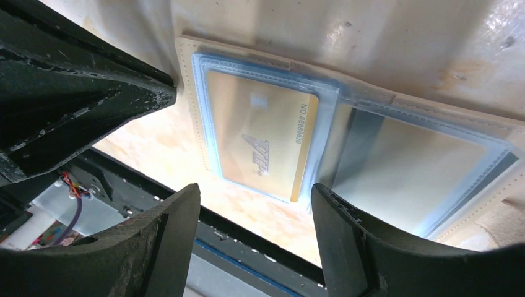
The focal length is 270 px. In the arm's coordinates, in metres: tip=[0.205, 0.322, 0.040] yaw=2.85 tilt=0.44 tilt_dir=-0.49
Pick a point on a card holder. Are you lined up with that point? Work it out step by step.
Card holder: at (189, 85)
Going straight down, the gripper lands at: (271, 161)
Gap right in the picture ≈ -0.053 m
Gap up in the picture ≈ 0.037 m
Picture right, in the arm's axes = (cos(yaw), sin(yaw)) = (cos(2.85), sin(2.85)) = (-0.958, 0.287)
Picture up, in the arm's axes = (-sin(yaw), cos(yaw)) = (-0.287, -0.958)
Move = gap right × picture right + gap up × picture up = -0.053 × (-0.958, 0.287) + 0.037 × (-0.287, -0.958) = (0.040, -0.051) m
Goal = tip + move = (0.205, 0.322) + (0.040, -0.051) = (0.245, 0.271) m
Distance to move = √(0.040² + (-0.051)²) = 0.065 m
Lined up (within 0.02 m)? 0.065 ≥ 0.02, so no
